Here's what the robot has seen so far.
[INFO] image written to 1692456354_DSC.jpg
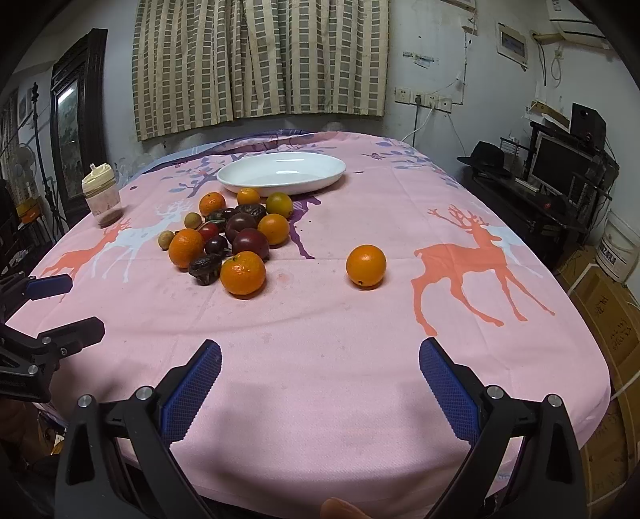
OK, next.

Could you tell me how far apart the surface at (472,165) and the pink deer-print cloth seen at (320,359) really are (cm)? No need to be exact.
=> The actual distance between the surface at (472,165) and the pink deer-print cloth seen at (320,359) is close to 132 cm.
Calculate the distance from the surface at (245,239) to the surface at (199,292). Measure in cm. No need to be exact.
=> A string stretched from the surface at (245,239) to the surface at (199,292) would measure 7 cm.
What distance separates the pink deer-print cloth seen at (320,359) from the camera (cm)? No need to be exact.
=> The camera sees the pink deer-print cloth seen at (320,359) at a depth of 17 cm.
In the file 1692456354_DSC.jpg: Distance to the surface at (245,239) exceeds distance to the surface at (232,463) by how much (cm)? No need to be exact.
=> From the viewpoint, the surface at (245,239) is farther than the surface at (232,463) by approximately 14 cm.
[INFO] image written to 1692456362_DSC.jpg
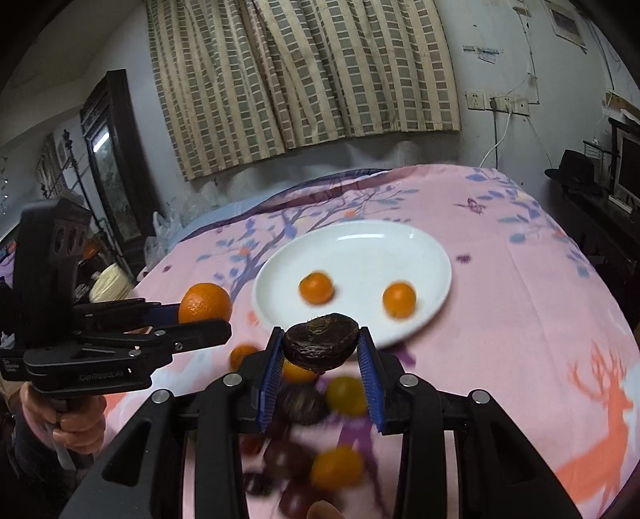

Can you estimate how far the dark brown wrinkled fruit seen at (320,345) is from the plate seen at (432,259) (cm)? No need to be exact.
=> The plate seen at (432,259) and the dark brown wrinkled fruit seen at (320,345) sit about 26 cm from each other.
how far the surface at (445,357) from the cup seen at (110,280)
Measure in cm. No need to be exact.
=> The surface at (445,357) and the cup seen at (110,280) sit about 48 cm from each other.
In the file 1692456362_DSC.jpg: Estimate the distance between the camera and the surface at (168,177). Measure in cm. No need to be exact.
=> The camera sees the surface at (168,177) at a depth of 130 cm.
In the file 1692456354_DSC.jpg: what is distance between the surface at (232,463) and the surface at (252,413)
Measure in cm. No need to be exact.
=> The vector from the surface at (232,463) to the surface at (252,413) has a length of 4 cm.
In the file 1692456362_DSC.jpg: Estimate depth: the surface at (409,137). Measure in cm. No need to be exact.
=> Measured from the camera, the surface at (409,137) is 93 cm away.
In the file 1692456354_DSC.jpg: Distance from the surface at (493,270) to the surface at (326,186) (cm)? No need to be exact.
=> The distance of the surface at (326,186) from the surface at (493,270) is about 31 cm.
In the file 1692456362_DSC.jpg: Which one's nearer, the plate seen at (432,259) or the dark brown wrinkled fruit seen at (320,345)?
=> Looking at the plate seen at (432,259) and the dark brown wrinkled fruit seen at (320,345), what sits nearer the lens is the dark brown wrinkled fruit.
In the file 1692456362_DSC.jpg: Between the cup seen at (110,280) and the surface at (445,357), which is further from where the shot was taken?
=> Of the surface at (445,357) and the cup seen at (110,280), the more distant from the viewpoint is the cup seen at (110,280).
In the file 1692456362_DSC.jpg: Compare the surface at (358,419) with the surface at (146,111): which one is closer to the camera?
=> Between the surface at (146,111) and the surface at (358,419), the nearer to the camera turns out to be the surface at (358,419).
